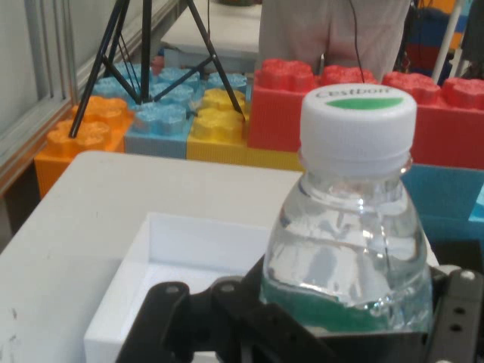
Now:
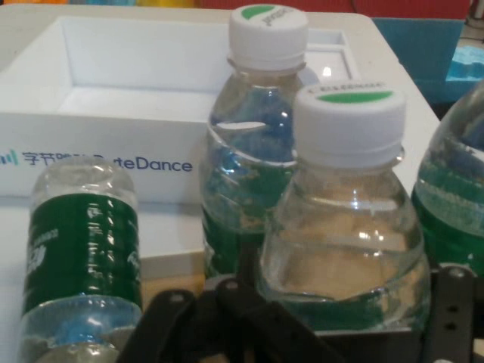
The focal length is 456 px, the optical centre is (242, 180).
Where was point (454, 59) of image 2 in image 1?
[478, 201]
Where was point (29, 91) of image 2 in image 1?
[122, 291]
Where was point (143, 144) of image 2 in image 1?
out of view
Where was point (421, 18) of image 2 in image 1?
[447, 166]
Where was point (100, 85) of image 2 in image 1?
[172, 263]
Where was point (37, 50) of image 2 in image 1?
[132, 253]
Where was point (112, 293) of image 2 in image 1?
out of view
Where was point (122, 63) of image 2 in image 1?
[193, 249]
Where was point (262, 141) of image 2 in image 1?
out of view
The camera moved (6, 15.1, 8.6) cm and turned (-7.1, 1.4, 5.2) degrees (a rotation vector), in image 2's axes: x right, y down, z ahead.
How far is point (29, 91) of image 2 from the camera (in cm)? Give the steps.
Same point in image 1: (122, 291)
Lens distortion: small
Without the rotation = (122, 291) rotated by (7.1, -1.4, -5.2) degrees = (121, 244)
Disparity in y = 244 − 91 = 153 px
Pixels from centre = 244 − 180 = 64 px
Depth = (focal length × move down − pixels from centre × move ahead) / disparity = (456 × 15.1 − 64 × 8.6) / 153 = (6885.6 − 550.4) / 153 = 6335.2 / 153 = 41.4 cm
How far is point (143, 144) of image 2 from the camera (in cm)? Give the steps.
Same point in image 1: out of view, so can't triangulate
Estimated depth ≈ 34.2 cm
